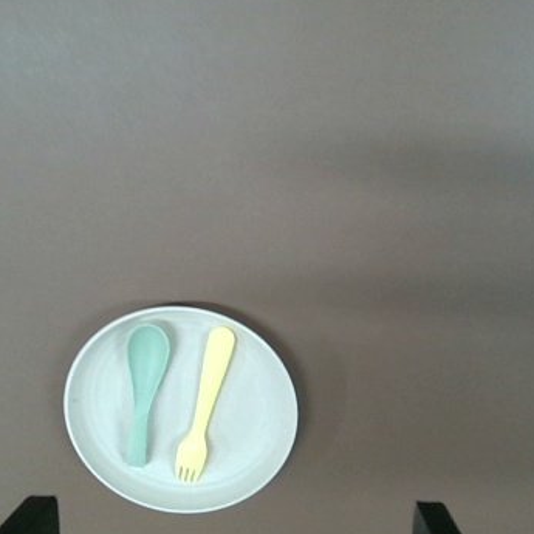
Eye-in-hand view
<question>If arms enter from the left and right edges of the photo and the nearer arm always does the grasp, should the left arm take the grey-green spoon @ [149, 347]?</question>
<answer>Yes</answer>
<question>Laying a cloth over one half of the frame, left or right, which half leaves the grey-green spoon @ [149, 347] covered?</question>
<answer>Left</answer>
